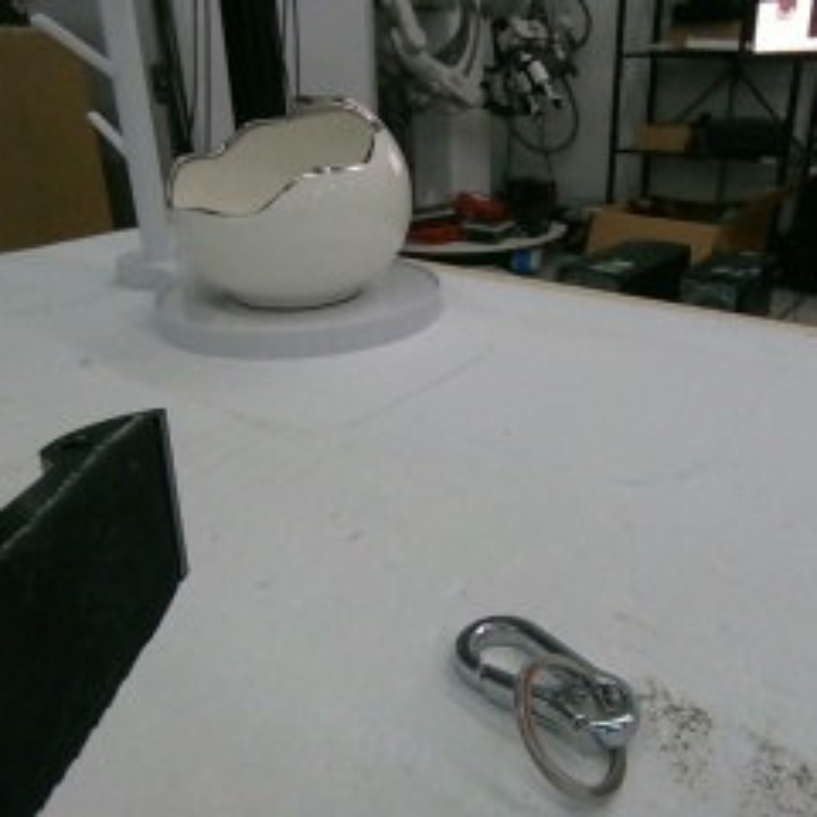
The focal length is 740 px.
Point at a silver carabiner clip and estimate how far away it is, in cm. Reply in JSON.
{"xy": [566, 696], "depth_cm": 16.5}
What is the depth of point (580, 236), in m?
3.299
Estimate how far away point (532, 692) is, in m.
0.167
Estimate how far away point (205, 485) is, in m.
0.263
